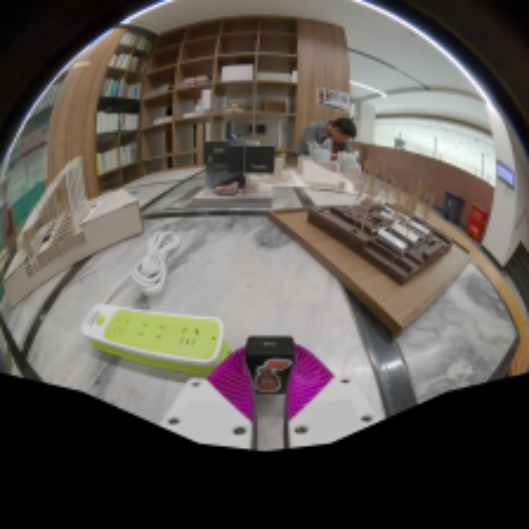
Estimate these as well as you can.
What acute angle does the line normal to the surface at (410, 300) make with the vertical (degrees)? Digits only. 1
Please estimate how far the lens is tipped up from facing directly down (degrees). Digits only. 56
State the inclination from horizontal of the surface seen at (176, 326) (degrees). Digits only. 0
